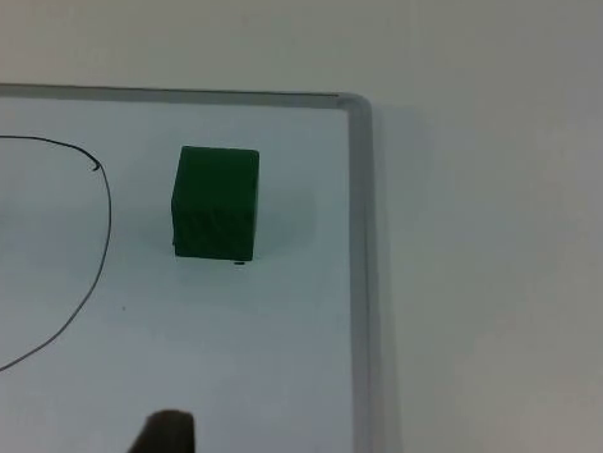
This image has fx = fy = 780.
Question: For a two-finger grasp, how wide is the green cube near (x=215, y=201)? A rough figure will do.
Answer: I'd say 5 centimeters.

Question: how far away is the green cube near (x=215, y=201) from the camera in this shot
A rough figure will do.
Answer: I'd say 45 centimeters.

